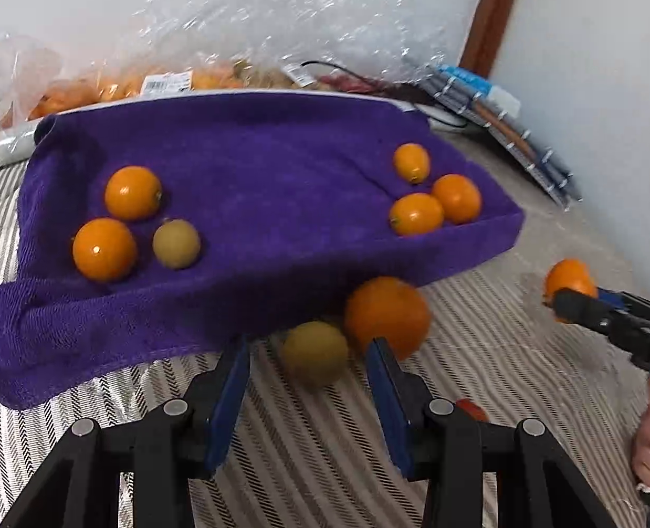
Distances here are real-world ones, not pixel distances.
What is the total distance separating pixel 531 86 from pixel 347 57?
0.448 m

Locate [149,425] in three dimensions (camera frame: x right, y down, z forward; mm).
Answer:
(-42, 40, 63)

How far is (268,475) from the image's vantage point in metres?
0.104

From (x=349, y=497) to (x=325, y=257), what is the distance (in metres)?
0.101

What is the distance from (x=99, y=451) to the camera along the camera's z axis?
0.179 ft

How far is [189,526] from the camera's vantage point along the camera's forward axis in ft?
0.143

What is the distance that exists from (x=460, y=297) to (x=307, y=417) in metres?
0.126

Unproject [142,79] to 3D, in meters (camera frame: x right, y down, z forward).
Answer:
(-0.197, -0.203, 0.269)

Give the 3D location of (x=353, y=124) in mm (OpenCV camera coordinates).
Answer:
(30, -143, 310)

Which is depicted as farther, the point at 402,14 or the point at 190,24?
the point at 402,14

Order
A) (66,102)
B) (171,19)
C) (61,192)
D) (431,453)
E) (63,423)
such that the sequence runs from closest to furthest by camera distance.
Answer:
1. (431,453)
2. (63,423)
3. (61,192)
4. (66,102)
5. (171,19)

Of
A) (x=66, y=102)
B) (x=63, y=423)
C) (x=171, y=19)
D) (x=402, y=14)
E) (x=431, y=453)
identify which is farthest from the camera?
(x=402, y=14)

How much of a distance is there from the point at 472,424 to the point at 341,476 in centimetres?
6.7

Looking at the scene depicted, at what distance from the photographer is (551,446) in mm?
57

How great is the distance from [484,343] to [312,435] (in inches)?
4.58

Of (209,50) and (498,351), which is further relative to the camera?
(209,50)

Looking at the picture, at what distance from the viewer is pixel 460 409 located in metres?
0.075

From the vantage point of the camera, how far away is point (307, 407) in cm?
12.8

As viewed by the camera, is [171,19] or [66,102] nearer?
[66,102]

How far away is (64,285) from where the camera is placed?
103 millimetres

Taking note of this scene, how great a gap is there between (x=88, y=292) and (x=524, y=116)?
30.26 inches

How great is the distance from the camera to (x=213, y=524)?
0.084m

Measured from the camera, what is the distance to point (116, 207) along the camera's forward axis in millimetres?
150
